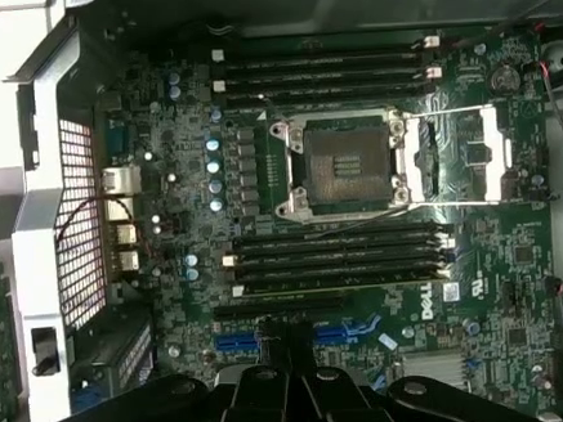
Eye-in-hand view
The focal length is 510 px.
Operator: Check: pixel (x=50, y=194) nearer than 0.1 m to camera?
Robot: No
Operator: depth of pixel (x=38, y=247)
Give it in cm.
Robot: 19.8 cm
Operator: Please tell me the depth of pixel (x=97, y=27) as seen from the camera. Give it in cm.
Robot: 23.3 cm
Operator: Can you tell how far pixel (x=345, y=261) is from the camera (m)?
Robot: 0.358 m
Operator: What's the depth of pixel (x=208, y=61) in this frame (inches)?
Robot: 13.4 in
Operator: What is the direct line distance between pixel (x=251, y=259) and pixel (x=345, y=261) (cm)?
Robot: 6.5 cm
